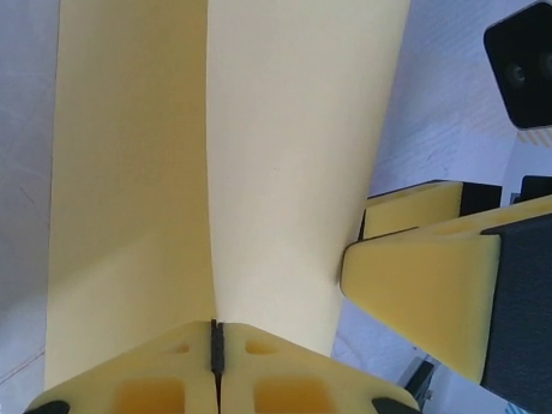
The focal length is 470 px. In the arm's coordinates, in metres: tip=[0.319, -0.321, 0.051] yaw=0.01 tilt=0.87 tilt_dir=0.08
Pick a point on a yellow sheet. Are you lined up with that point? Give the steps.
Yellow sheet: at (118, 241)
Spot straight below the gripper: (132, 297)
Gap right in the image: about -0.001 m
Gap up in the image: about 0.013 m
Image right, in the arm's axes = (cos(yaw), sin(yaw)) = (cos(0.01), sin(0.01)) = (1.000, 0.010)
Image up, in the arm's axes = (-sin(yaw), cos(yaw)) = (-0.010, 1.000)
Move = gap right * image right + gap up * image up = -0.001 * (1.000, 0.010) + 0.013 * (-0.010, 1.000) = (-0.001, 0.013) m
Goal = tip + move = (0.319, -0.321) + (-0.001, 0.013) = (0.318, -0.308) m
Distance to move = sqrt((-0.001)^2 + 0.013^2) = 0.013 m
Lined up (within 0.02 m)? 0.013 < 0.02, so yes
